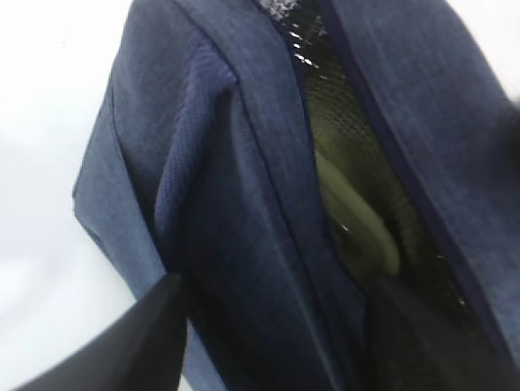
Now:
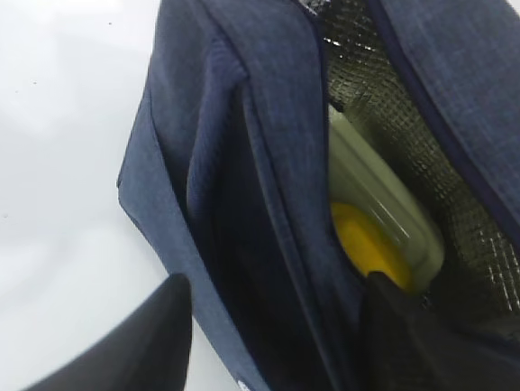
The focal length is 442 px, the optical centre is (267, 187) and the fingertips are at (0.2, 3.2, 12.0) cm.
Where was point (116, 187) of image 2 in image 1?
[71, 198]
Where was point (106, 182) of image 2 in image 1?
[62, 199]
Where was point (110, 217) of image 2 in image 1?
[67, 234]
